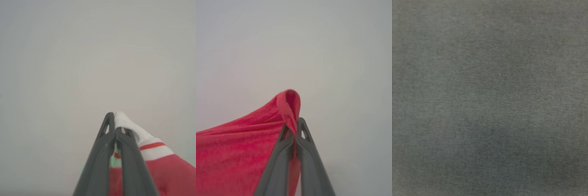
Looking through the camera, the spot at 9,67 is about 0.239 m away.
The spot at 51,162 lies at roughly 0.288 m from the camera.
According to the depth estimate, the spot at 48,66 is 0.257 m from the camera.
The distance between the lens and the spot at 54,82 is 0.263 m.
